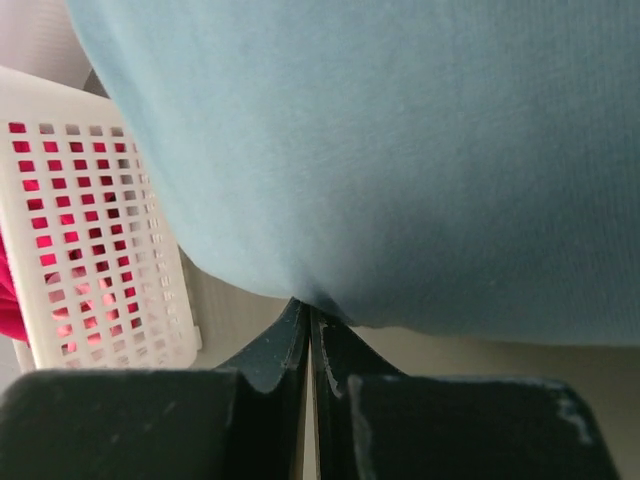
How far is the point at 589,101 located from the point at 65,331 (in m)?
0.247

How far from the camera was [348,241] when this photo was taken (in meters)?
0.120

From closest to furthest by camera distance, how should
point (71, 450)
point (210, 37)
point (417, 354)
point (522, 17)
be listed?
1. point (71, 450)
2. point (522, 17)
3. point (210, 37)
4. point (417, 354)

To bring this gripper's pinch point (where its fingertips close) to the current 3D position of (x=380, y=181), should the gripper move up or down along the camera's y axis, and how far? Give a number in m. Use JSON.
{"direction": "up", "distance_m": 0.037}

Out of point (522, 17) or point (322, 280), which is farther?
point (322, 280)

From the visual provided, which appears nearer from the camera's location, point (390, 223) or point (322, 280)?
point (390, 223)

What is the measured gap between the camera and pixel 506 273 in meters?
0.101

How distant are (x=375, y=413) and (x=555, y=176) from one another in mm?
76

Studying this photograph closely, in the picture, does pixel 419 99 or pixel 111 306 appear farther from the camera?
pixel 111 306

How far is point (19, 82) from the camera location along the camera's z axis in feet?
0.668

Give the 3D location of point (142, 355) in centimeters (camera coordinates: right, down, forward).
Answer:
(-11.4, 7.2, 25.1)

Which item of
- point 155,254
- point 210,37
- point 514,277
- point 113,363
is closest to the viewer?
point 514,277

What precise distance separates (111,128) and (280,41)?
0.592 ft

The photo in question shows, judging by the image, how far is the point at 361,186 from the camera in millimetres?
111

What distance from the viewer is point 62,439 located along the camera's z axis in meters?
0.030

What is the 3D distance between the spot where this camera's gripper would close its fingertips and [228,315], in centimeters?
13.0

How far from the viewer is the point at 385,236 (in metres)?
0.113

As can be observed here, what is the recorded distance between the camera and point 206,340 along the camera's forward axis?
29.6cm

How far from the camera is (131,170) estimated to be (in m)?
0.252

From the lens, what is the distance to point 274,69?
0.113 m

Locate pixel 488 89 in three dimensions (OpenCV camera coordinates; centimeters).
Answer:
(3.7, -3.4, 8.5)

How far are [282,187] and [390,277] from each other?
0.145ft

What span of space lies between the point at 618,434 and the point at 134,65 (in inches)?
7.92

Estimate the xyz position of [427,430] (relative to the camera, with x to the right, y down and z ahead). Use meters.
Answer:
(0.009, 0.015, 0.031)

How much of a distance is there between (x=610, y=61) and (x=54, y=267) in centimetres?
24.4

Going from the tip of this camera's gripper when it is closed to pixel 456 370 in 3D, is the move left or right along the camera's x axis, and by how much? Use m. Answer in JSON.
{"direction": "right", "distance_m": 0.053}

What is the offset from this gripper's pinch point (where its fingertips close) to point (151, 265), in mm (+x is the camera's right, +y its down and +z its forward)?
(-108, -5, 111)
